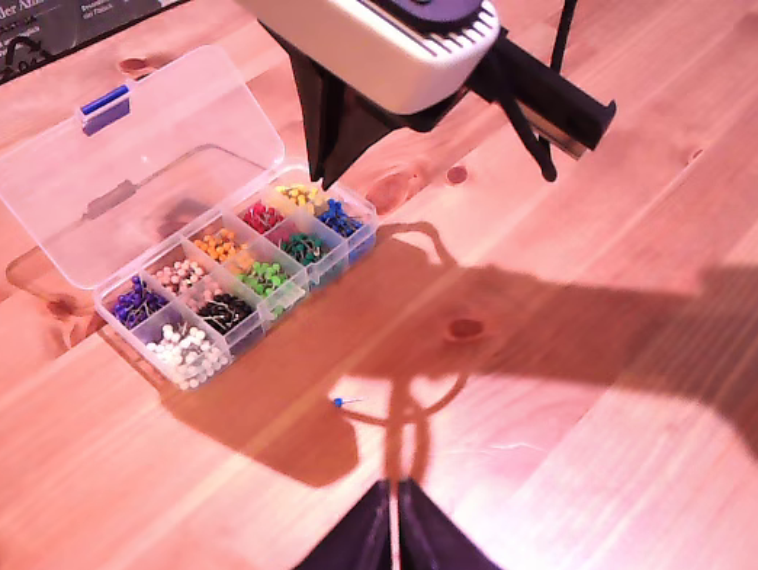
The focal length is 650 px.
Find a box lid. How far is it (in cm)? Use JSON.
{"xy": [156, 151], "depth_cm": 34.8}
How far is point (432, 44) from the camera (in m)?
0.141
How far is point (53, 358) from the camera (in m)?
0.294
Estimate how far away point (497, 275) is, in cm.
31.9
